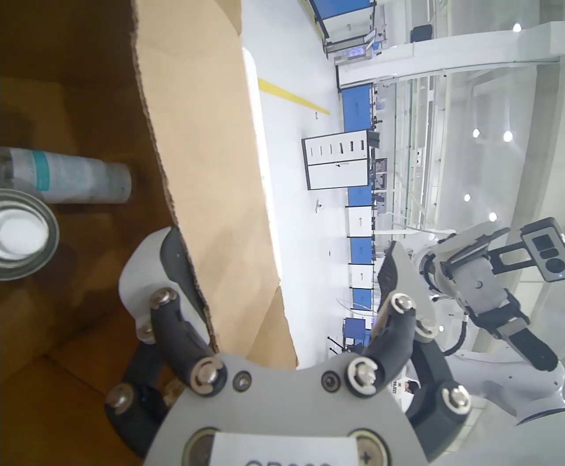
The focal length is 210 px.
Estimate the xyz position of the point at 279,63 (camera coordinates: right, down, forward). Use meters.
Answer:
(-0.092, -1.792, 2.158)

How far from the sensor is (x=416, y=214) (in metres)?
5.96

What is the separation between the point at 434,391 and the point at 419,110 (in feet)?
21.67

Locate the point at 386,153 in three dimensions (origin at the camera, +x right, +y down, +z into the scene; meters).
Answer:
(2.717, -2.175, 5.720)

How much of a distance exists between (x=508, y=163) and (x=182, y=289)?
5.98 m

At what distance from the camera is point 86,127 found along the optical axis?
18.5 centimetres

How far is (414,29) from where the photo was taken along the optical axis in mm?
3882

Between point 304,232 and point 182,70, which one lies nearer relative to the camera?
point 182,70

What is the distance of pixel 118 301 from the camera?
21.6 cm

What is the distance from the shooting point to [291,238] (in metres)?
2.55

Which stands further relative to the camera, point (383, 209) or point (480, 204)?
point (383, 209)

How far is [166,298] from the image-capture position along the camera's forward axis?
75mm

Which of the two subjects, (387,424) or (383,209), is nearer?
(387,424)

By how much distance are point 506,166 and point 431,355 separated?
5.96m

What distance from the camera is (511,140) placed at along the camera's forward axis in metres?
3.66

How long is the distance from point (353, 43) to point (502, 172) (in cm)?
401.6

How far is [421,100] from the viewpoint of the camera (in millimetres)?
4875
